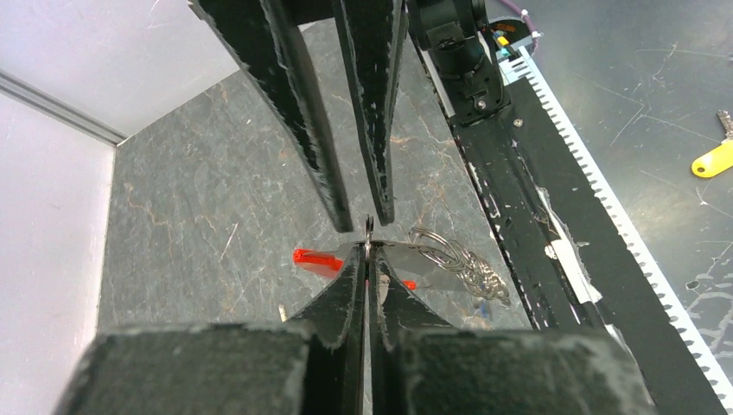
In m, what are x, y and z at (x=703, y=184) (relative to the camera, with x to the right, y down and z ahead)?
(0.329, -0.024, 0.368)

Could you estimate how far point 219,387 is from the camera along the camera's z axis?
3.0 centimetres

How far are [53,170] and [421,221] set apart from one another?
748 mm

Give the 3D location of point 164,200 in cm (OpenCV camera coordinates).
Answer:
(-39.9, -1.6, 71.4)

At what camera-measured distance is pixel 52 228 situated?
694mm

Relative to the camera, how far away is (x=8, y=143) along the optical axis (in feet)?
2.237

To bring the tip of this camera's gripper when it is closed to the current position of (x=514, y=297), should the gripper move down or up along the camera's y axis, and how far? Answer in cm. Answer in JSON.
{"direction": "down", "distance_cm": 7.9}

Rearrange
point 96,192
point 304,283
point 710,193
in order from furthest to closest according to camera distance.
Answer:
point 96,192, point 304,283, point 710,193

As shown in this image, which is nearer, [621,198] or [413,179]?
[621,198]

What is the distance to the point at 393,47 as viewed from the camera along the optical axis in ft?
0.310

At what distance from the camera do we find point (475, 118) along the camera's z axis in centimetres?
49.2

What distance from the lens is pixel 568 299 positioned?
384 mm

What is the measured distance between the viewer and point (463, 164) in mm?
484

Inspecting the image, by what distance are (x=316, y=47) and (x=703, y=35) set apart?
21.78 inches

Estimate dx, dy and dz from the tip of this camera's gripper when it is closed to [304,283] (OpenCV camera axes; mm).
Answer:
(-92, 85, 372)

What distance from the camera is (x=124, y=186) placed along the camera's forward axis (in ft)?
2.583

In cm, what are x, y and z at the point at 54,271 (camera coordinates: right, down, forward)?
(-57.5, 11.3, 67.0)

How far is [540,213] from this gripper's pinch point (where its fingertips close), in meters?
0.335

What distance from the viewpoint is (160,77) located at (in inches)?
30.82

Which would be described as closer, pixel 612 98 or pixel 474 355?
pixel 474 355

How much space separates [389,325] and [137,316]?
0.711 meters

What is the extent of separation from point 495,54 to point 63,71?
803 millimetres

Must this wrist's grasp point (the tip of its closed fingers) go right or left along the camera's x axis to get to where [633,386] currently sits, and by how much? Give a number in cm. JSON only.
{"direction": "right", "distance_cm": 2.3}

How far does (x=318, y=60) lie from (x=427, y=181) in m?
0.334

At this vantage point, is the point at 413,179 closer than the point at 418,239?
No

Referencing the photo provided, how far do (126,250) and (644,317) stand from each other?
811 mm

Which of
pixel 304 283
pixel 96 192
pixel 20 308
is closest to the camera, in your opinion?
pixel 304 283
